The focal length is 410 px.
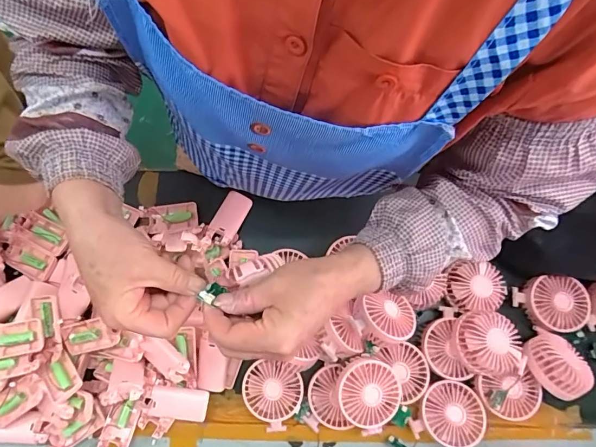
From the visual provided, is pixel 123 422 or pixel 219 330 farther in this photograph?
pixel 123 422

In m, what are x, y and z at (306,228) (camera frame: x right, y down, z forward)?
(0.013, 0.009, 0.705)

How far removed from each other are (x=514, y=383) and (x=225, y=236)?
18.80 inches

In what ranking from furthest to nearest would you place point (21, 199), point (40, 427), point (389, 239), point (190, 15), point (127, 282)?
point (40, 427)
point (21, 199)
point (389, 239)
point (127, 282)
point (190, 15)

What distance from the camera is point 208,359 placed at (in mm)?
602

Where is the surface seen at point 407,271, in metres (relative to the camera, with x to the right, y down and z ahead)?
(0.089, 0.039, 0.343)

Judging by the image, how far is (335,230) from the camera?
0.690m

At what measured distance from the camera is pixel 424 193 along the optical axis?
37.9 centimetres

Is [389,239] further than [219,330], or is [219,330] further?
[389,239]

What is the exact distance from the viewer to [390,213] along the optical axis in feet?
1.167

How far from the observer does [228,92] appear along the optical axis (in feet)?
0.886

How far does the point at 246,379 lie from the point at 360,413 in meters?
0.169

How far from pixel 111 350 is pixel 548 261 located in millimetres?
700

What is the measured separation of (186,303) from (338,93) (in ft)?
0.628

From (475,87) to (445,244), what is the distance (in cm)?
14.5

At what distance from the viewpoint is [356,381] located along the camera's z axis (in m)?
0.565

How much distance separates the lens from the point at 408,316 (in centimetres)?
62.0

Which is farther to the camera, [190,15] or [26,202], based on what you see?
[26,202]

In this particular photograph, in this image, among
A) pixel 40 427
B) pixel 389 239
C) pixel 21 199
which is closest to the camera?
pixel 389 239

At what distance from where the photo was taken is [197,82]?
0.271 metres

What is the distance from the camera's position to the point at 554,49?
22.3 centimetres

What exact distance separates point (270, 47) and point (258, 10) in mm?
25

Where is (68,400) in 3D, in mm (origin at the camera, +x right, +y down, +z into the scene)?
(-326, 250, 557)
